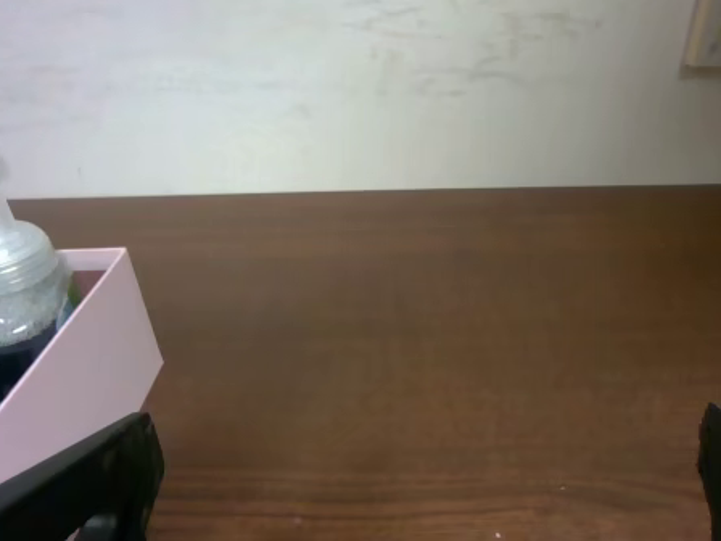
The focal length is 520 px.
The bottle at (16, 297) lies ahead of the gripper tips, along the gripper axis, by 15 centimeters.
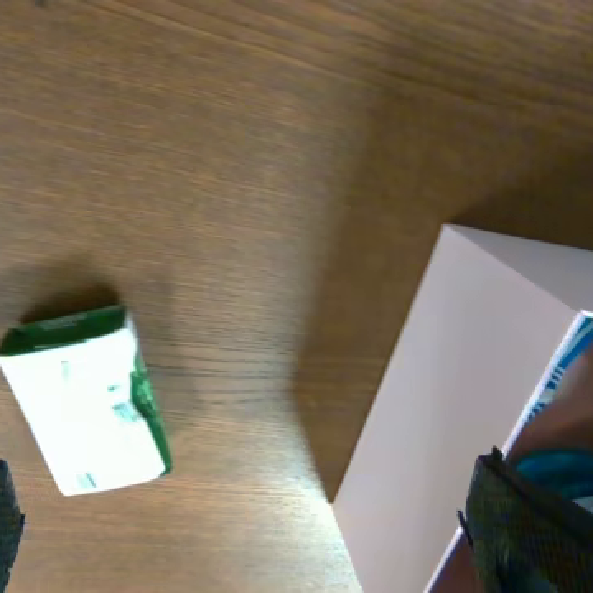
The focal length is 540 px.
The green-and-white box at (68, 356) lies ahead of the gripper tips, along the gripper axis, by 12 centimeters.
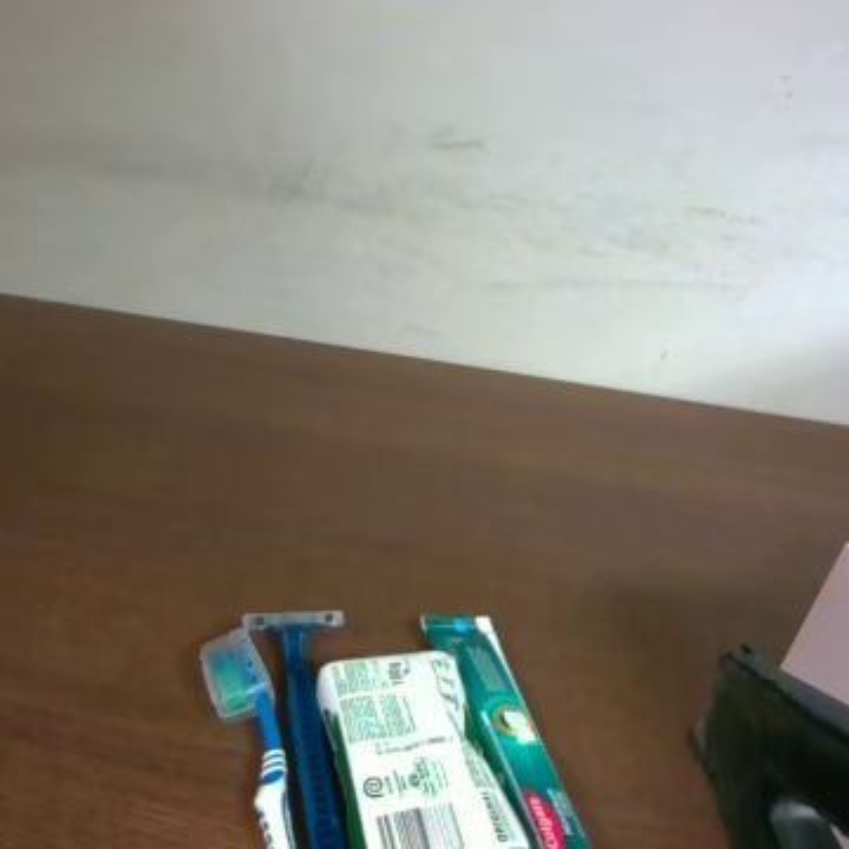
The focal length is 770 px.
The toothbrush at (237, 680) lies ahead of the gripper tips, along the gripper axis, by 16 centimeters.
